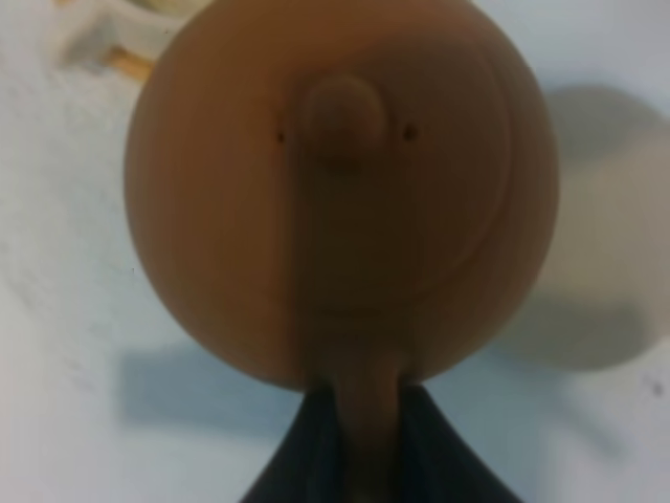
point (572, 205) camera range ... 0.25 meters
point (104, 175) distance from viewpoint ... 0.20 meters
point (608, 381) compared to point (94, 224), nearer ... point (94, 224)
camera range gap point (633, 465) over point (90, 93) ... 0.06 meters
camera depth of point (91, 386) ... 0.20 meters
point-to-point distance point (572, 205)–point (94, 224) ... 0.18 meters
